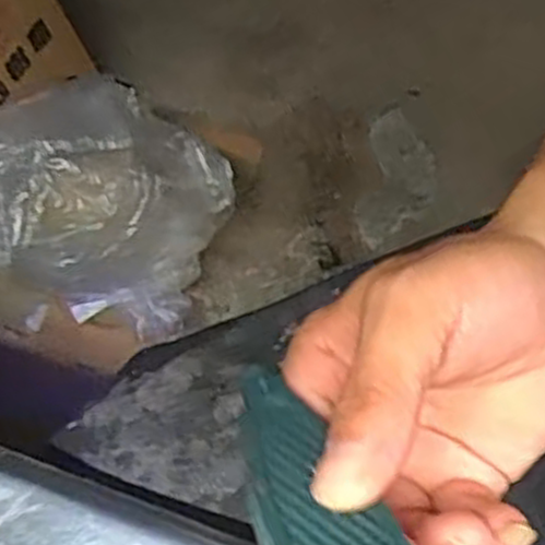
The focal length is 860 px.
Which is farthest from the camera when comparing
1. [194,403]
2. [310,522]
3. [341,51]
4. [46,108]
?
[341,51]

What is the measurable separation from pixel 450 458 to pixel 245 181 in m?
0.99

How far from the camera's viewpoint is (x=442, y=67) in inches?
52.03

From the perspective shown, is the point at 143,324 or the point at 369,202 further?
the point at 369,202

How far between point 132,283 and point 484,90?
67.4cm

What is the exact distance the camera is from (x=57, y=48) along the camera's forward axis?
1.15 meters

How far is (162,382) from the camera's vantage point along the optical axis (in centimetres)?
40.2

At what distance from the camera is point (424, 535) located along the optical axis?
224 millimetres

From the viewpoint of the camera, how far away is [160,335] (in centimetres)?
108.0

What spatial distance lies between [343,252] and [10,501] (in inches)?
34.86

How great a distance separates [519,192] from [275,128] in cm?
108.5

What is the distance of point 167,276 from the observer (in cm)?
108.1

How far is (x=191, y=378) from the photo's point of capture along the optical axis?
15.64 inches

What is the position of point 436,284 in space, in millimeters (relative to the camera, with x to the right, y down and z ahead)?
(45, 3, 234)

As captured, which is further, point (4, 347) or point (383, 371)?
point (4, 347)

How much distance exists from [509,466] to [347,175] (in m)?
1.05

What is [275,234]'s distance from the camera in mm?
1298

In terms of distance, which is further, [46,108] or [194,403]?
[46,108]

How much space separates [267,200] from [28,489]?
947 mm

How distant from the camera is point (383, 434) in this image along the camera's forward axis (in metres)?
0.22

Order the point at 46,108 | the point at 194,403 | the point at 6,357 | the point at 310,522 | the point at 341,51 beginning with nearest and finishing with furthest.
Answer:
the point at 310,522 → the point at 194,403 → the point at 46,108 → the point at 6,357 → the point at 341,51

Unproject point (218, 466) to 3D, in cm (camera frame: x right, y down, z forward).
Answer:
(-2.3, 8.5, 37.0)

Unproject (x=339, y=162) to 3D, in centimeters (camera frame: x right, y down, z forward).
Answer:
(9.9, -16.2, 127.9)
